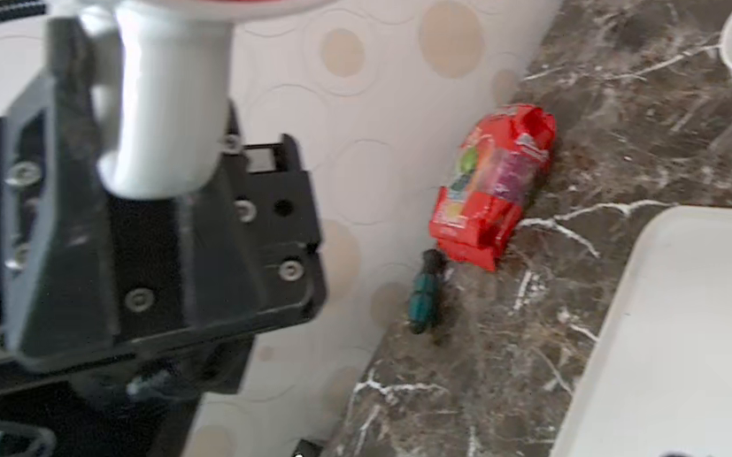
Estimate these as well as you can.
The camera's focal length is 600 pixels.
Prompt: What depth would a depth sensor at the camera report for the spot at (211, 322)? No need to be exact.
Response: 183 mm

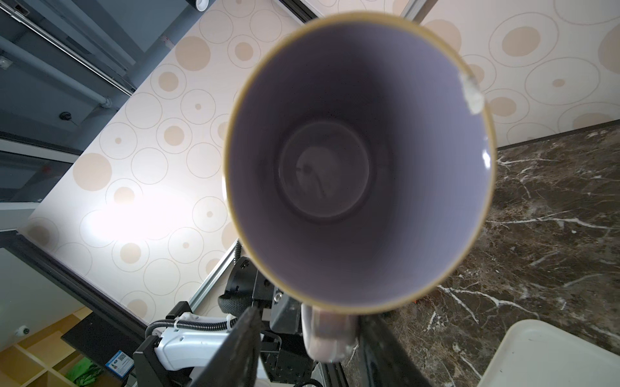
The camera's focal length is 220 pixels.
Prompt: What depth would a depth sensor at the camera report for the spot at (211, 29)? No need to be exact.
Response: 693 mm

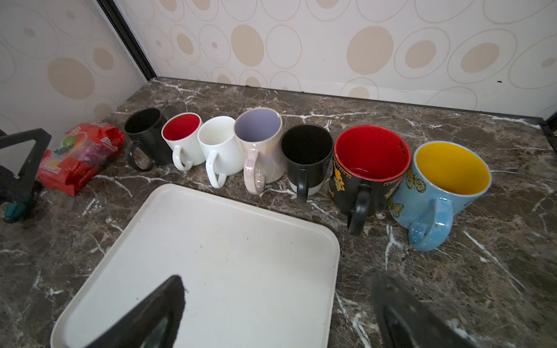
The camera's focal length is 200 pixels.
Prompt: What depth would a depth sensor at the camera report for the spot at (154, 161)? No need to be exact.
Response: 461 mm

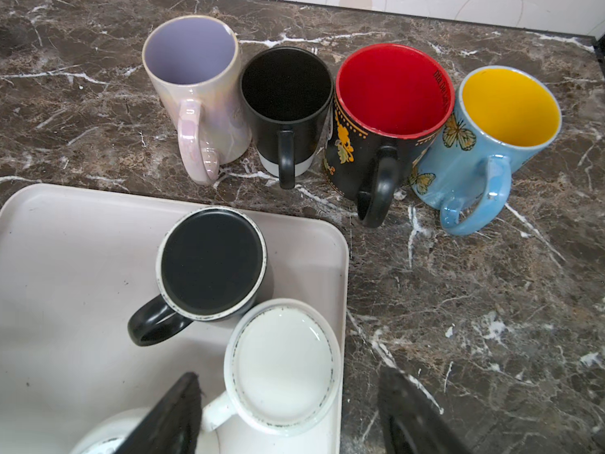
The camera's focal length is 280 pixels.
Prompt: What depth would a depth sensor at the camera report for the spot at (496, 100)? No need to be exact.
Response: 269 mm

